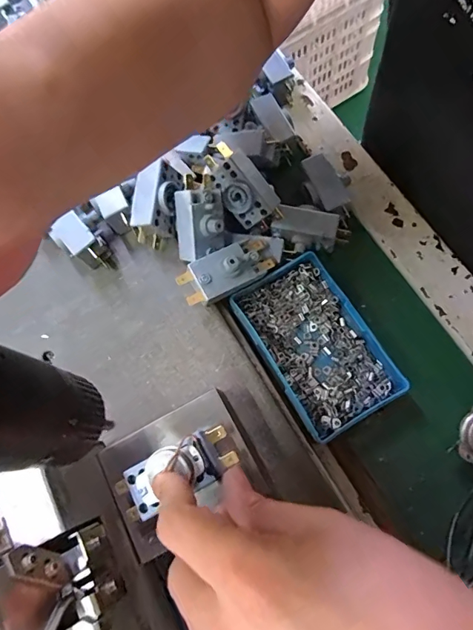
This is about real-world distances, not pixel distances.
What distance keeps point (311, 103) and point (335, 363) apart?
221 millimetres

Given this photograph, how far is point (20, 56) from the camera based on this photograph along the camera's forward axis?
0.339 feet

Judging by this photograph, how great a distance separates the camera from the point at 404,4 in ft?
0.748

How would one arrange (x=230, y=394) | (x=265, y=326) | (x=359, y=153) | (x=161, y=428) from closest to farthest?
(x=161, y=428) → (x=230, y=394) → (x=265, y=326) → (x=359, y=153)

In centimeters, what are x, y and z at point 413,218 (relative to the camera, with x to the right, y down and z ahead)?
(13.3, -7.3, 31.9)

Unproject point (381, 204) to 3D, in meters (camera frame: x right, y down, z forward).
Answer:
(0.112, -0.085, 0.327)

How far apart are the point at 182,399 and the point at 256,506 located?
9.8 centimetres

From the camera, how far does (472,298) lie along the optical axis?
0.299 m

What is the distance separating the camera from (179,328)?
29.0 centimetres

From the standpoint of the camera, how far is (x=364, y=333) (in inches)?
11.24

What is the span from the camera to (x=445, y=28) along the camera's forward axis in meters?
0.234

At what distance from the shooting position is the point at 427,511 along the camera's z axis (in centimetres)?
25.6

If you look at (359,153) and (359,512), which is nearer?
(359,512)

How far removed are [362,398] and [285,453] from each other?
6.4 cm

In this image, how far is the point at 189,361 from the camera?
284 mm

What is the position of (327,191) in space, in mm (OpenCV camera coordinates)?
(67, -91, 311)

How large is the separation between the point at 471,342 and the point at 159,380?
215 mm

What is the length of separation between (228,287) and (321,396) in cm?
9.7

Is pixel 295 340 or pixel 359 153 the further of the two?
pixel 359 153

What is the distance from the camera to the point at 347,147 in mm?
344

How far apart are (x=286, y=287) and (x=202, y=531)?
0.185 m

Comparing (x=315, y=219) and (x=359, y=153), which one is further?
(x=359, y=153)

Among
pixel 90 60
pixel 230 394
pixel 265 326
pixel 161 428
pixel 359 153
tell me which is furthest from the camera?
pixel 359 153
